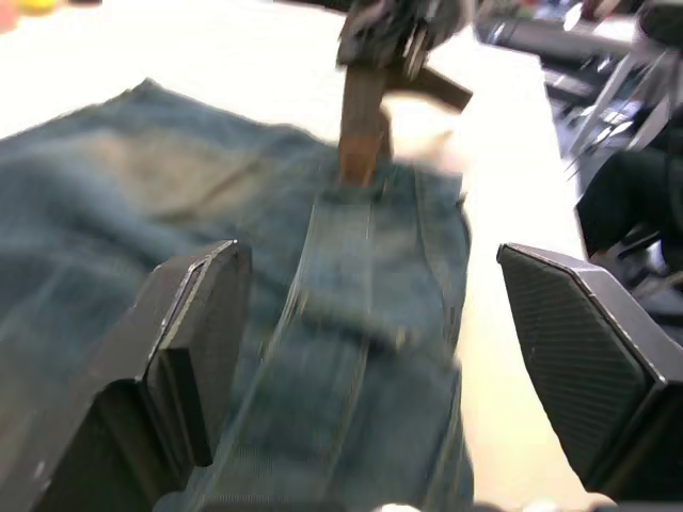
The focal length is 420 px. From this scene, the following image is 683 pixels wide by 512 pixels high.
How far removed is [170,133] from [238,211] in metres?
0.138

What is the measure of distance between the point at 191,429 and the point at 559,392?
6.5cm

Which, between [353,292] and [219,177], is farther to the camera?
[219,177]

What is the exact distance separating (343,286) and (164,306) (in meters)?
0.177

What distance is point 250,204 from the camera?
310 millimetres

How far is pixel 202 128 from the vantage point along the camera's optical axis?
0.394 m

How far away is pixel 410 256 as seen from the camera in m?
0.272

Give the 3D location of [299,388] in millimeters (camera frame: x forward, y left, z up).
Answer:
(186, 18, -60)

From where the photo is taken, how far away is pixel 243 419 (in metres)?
0.175

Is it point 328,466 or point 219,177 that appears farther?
point 219,177

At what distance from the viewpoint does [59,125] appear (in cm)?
36.9

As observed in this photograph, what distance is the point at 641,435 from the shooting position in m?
0.060

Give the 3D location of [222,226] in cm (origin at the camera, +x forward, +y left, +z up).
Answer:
(28.7, 8.1, 1.9)

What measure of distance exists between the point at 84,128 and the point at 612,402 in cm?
43.1

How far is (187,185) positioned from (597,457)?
316 millimetres

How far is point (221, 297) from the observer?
7.6 centimetres

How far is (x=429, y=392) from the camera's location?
0.191 meters

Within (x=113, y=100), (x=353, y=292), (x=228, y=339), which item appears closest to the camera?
(x=228, y=339)

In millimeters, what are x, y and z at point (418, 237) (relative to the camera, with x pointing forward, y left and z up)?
(288, -54, 12)

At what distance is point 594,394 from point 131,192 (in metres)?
0.317

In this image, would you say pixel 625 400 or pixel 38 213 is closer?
pixel 625 400

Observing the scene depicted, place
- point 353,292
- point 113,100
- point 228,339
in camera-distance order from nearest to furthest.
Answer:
point 228,339
point 353,292
point 113,100

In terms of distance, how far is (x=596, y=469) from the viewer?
6.7 centimetres
